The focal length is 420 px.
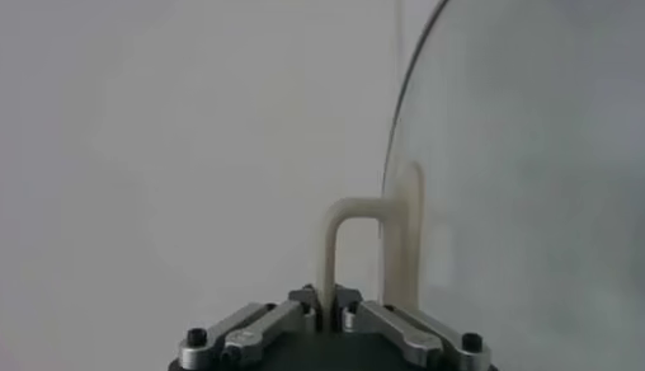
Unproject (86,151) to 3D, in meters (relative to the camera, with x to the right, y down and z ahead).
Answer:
(-0.307, -0.044, 0.531)

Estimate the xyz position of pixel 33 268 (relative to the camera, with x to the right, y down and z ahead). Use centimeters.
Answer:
(-39.0, 11.2, 54.3)

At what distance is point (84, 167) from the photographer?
0.53m

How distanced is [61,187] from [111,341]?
218mm

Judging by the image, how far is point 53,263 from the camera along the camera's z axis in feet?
1.78

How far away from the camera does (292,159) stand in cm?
53.6

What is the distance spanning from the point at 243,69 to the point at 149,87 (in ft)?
0.40

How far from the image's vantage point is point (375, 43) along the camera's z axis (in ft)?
1.72

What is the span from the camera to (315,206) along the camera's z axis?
542 mm

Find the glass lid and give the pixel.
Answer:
[560, 145]

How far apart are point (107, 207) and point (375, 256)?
1.172 ft

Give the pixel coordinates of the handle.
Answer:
[328,253]

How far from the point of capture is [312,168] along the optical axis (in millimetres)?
538

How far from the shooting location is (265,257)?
54.7cm

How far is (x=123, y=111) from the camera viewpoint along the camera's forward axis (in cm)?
52.7

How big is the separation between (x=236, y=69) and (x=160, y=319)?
1.136ft
